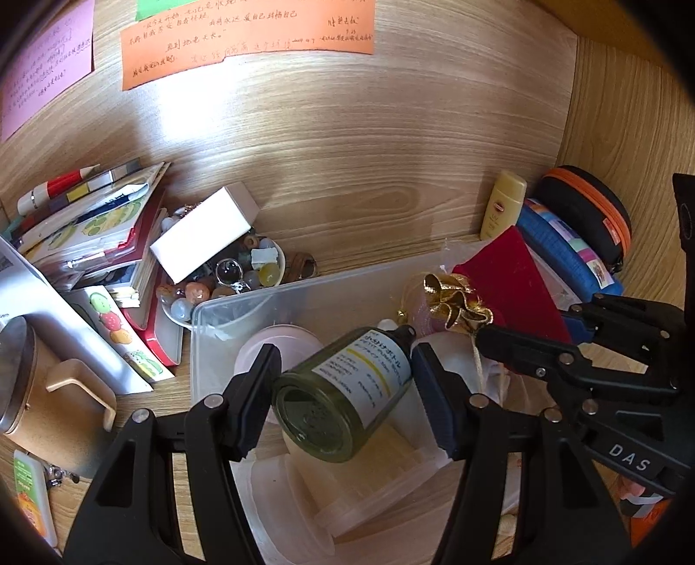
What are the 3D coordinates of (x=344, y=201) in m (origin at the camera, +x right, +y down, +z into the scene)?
(-0.003, -0.078, 0.255)

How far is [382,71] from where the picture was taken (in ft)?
0.58

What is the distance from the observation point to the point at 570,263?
0.22 metres

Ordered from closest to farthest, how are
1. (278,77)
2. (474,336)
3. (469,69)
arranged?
(474,336), (278,77), (469,69)

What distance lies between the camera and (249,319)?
6.61 inches

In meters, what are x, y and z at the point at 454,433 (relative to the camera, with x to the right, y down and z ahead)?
(0.032, 0.045, 0.066)

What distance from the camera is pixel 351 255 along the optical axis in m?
0.30

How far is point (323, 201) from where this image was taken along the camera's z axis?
24.7 cm

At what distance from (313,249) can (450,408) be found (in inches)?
8.92

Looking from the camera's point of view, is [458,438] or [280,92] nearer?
[458,438]

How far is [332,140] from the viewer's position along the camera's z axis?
8.28 inches

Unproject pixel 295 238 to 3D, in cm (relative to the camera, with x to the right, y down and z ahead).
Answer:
(-5.2, -4.3, 26.2)

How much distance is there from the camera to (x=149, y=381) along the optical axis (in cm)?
17.1

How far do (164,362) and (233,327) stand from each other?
0.241 feet

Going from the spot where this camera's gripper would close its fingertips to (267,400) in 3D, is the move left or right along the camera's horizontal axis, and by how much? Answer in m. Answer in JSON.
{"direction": "left", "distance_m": 0.030}

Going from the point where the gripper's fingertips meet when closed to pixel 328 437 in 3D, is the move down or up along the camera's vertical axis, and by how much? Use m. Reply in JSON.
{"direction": "down", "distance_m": 0.019}

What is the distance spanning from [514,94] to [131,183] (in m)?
0.39

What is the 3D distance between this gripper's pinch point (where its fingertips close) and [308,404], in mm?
50

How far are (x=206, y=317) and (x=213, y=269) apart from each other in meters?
0.04

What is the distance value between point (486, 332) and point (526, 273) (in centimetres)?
3.8

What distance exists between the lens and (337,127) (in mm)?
203

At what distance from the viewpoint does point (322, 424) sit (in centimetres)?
8.1

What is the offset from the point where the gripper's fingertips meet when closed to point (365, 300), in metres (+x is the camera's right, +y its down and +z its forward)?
(0.012, -0.022, 0.052)

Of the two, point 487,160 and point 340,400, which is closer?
point 340,400

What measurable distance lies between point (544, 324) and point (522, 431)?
71mm

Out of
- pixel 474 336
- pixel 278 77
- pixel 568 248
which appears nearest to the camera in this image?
pixel 474 336

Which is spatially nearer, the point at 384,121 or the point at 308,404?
the point at 308,404
